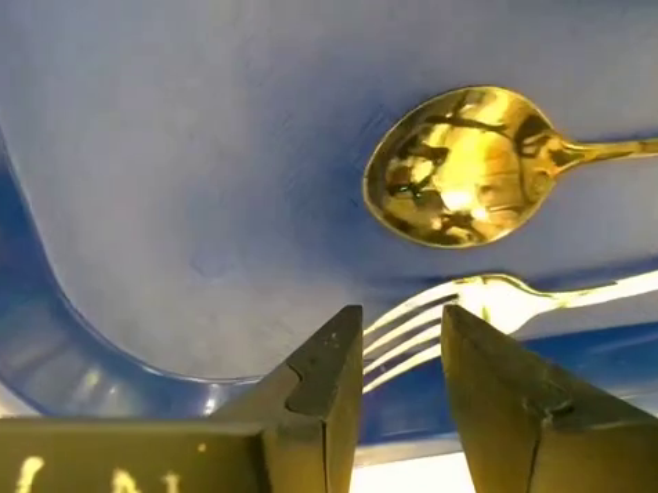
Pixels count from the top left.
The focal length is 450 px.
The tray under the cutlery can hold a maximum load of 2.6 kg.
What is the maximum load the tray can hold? 2.6 kg
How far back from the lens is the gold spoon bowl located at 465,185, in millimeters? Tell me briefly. About 111 millimetres.
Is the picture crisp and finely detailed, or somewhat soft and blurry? Somewhat soft and blurry
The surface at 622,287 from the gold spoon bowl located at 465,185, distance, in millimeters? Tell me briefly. The distance is about 58 millimetres.
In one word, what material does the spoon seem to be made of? Metal
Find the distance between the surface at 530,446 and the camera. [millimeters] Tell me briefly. That's 62 millimetres.
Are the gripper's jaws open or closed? The gripper's jaws are open, with a gap between their tips.
